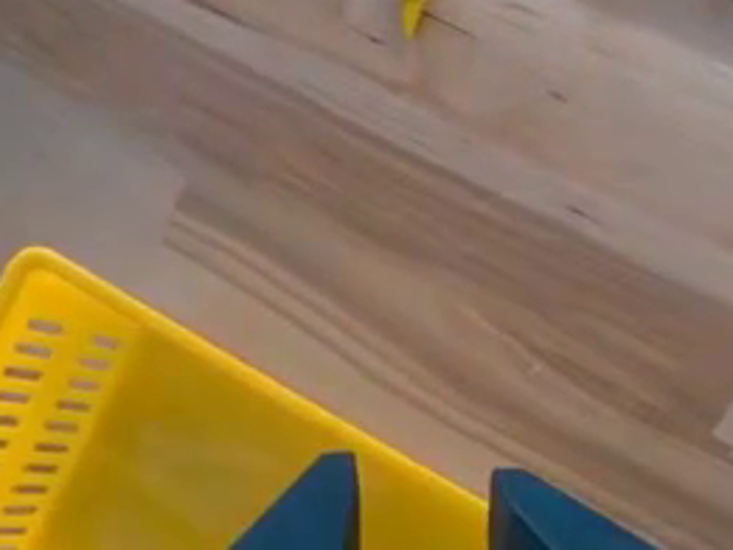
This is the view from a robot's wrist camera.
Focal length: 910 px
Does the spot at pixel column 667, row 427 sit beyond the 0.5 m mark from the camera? No
